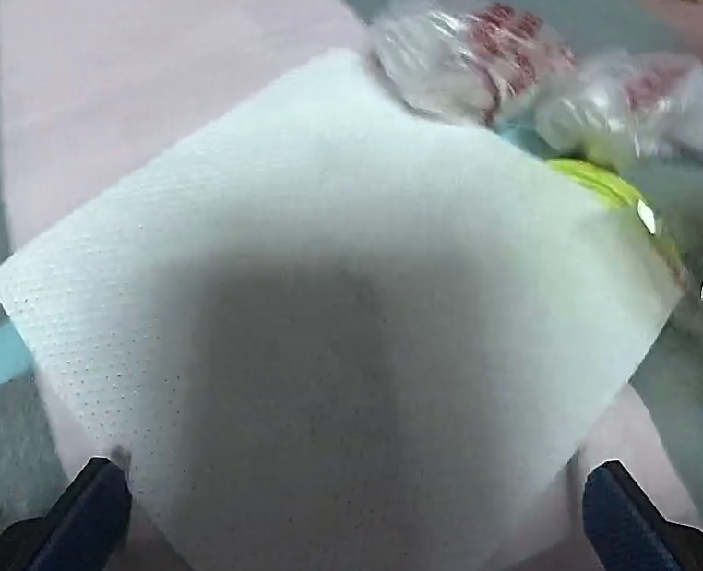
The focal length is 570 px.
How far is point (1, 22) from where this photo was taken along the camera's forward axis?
192mm

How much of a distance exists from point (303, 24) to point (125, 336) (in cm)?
13.2

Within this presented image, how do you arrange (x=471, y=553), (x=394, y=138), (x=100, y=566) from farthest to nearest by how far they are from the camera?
(x=394, y=138)
(x=471, y=553)
(x=100, y=566)

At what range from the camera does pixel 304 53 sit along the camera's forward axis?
0.611 ft

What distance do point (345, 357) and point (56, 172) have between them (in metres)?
0.10

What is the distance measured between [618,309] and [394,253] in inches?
2.51

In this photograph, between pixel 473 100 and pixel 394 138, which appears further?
pixel 394 138

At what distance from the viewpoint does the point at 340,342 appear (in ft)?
0.44

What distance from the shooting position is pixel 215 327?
0.13m

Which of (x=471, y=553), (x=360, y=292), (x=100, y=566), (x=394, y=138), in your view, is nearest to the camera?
(x=100, y=566)

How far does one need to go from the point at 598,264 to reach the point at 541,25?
3.05 inches

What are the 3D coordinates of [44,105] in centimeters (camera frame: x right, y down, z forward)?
(-10.4, -6.3, 16.7)

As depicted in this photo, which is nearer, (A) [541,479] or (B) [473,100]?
(A) [541,479]

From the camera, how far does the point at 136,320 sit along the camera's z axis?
0.434 feet

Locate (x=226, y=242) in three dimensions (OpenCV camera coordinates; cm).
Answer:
(-3.3, -1.1, 14.5)

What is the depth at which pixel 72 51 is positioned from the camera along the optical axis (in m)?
0.18

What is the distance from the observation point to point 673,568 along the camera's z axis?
0.07m

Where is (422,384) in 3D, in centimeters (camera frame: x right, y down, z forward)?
(1.7, 2.3, 13.1)

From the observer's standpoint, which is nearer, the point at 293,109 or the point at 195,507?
the point at 195,507

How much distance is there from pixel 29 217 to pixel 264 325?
79 mm

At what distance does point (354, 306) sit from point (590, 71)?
9.6cm

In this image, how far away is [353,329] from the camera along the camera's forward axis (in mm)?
136

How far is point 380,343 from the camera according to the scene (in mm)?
135
